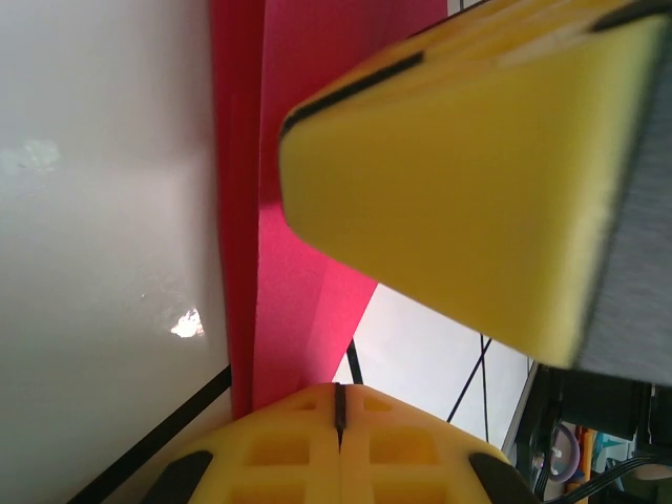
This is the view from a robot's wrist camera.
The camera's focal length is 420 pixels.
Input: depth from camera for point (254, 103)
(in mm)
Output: about 69 millimeters
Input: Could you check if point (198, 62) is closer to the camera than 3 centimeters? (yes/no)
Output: no
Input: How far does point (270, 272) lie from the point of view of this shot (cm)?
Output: about 7.8 centimeters
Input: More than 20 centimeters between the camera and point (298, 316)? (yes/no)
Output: no
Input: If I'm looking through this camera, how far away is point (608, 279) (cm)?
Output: about 4.2 centimeters
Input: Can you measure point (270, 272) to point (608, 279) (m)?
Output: about 0.054 meters
